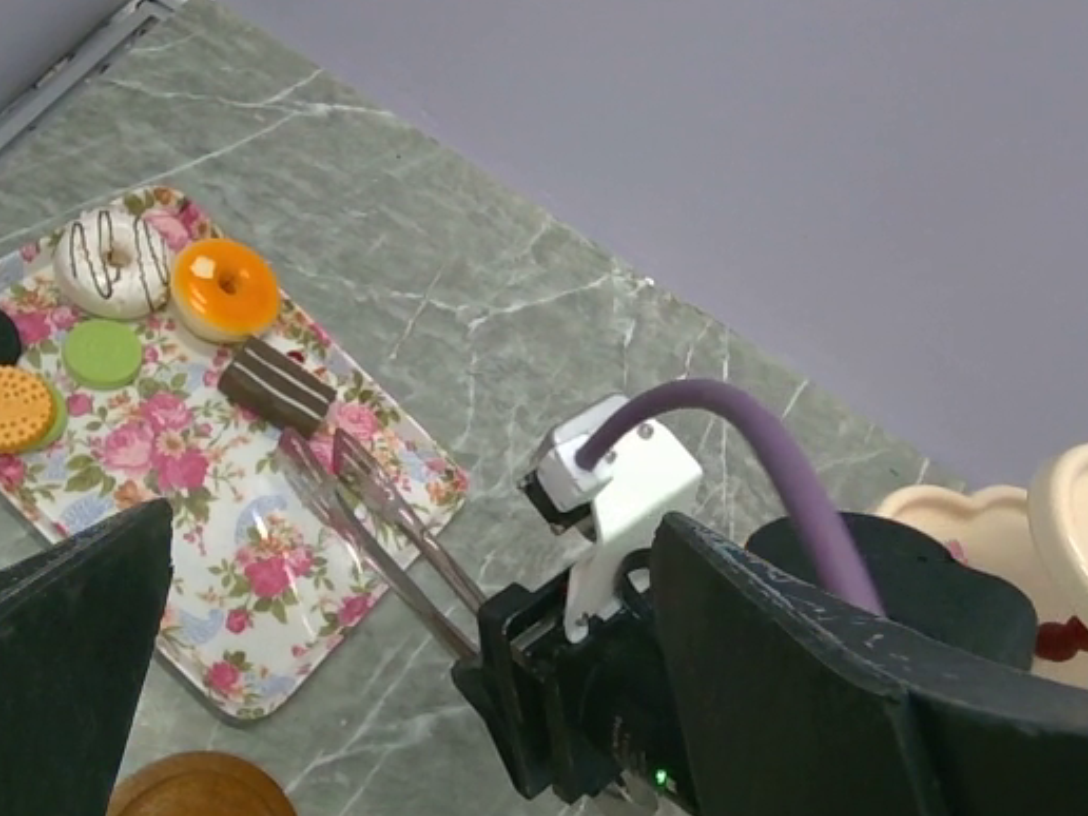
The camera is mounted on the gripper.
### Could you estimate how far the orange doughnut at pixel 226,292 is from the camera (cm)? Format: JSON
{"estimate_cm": 51.9}

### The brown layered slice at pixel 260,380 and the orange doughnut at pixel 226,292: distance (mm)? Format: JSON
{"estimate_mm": 66}

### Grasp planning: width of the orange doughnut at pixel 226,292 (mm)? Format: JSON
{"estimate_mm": 64}

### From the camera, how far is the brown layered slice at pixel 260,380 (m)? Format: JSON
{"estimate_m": 0.497}

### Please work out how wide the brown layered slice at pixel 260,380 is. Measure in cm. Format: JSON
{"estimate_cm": 3.9}

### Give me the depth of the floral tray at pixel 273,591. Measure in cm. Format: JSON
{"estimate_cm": 47.2}

